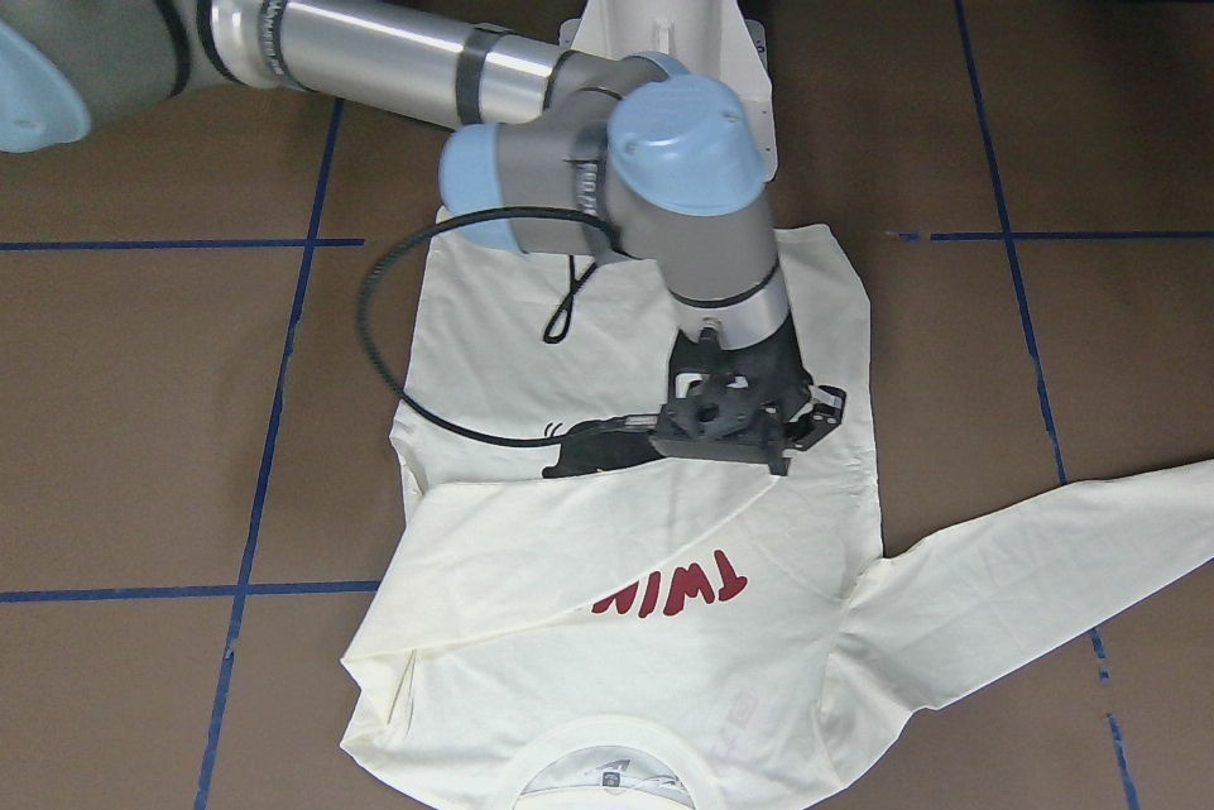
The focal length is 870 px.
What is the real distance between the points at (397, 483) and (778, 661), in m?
0.408
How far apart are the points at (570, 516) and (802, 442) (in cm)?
27.9
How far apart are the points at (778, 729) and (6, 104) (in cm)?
72.5
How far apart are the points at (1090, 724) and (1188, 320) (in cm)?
48.1
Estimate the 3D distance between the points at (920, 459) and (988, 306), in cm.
21.2
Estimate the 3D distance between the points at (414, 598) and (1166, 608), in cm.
71.0
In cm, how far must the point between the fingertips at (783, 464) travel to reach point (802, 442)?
5.9
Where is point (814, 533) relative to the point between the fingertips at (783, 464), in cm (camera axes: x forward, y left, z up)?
12.1, -3.7, -6.9
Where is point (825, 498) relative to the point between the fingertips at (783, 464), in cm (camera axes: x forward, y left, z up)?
13.3, -5.0, -3.4
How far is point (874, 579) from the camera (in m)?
0.824
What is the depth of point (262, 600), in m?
0.809
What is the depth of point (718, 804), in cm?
74.6
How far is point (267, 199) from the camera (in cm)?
100.3
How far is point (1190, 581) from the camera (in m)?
0.850
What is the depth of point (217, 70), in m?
0.670
